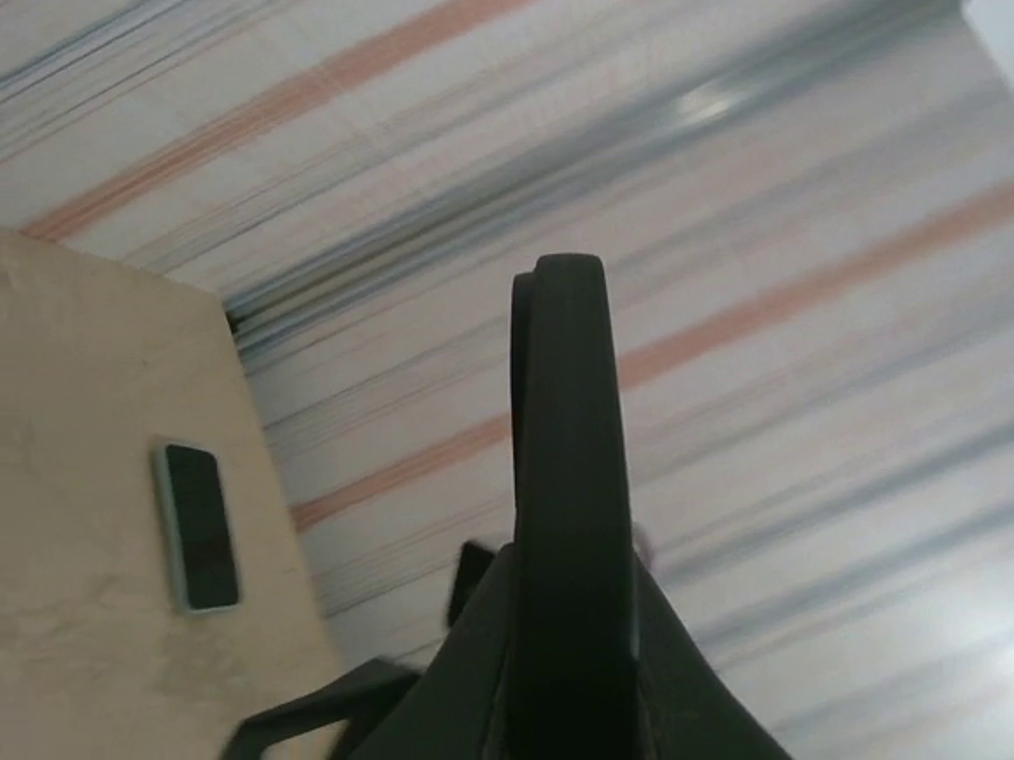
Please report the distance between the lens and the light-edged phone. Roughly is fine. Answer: 61 cm.
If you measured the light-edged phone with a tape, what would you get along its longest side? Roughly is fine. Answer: 15 cm.
